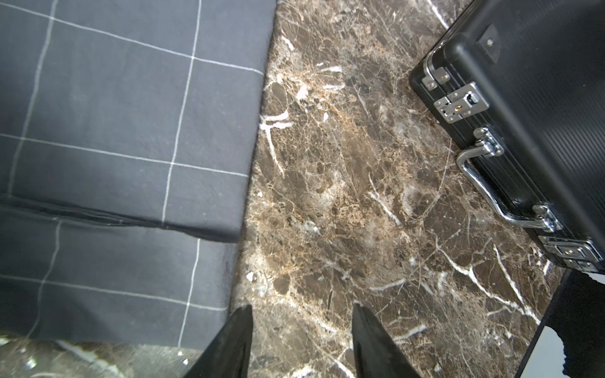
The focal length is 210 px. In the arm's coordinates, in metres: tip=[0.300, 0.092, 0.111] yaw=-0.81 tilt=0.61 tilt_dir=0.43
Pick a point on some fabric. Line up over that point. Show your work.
Fabric: pixel (131, 82)
Going straight down, the gripper lands at: (276, 264)
Error right in the image ≈ -0.121 m
Error up in the image ≈ 0.141 m
Image right, in the arm's axes = (cos(yaw), sin(yaw)) = (cos(-0.81), sin(-0.81)) = (0.689, -0.724)
Image up, in the arm's axes = (-sin(yaw), cos(yaw)) = (0.724, 0.689)
Move = error right × image right + error up × image up = -0.121 × (0.689, -0.724) + 0.141 × (0.724, 0.689) = (0.019, 0.185) m
New position = tip + move = (0.300, 0.092) + (0.019, 0.185) = (0.319, 0.277) m
Length of the move = √(0.019² + 0.185²) = 0.186 m
Lined up to begin with (within 0.02 m)? 0.186 ≥ 0.02, so no
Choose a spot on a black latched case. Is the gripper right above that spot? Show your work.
Black latched case: pixel (509, 80)
Going straight down, the gripper lands at: (276, 264)
Error right in the image ≈ 0.194 m
Error up in the image ≈ 0.153 m
Image right, in the arm's axes = (cos(yaw), sin(yaw)) = (cos(-0.81), sin(-0.81)) = (0.689, -0.724)
Image up, in the arm's axes = (-sin(yaw), cos(yaw)) = (0.724, 0.689)
Move = error right × image right + error up × image up = 0.194 × (0.689, -0.724) + 0.153 × (0.724, 0.689) = (0.244, -0.035) m
New position = tip + move = (0.300, 0.092) + (0.244, -0.035) = (0.544, 0.057) m
Length of the move = √(0.244² + (-0.035)²) = 0.246 m
Lined up (within 0.02 m)? 0.246 ≥ 0.02, so no
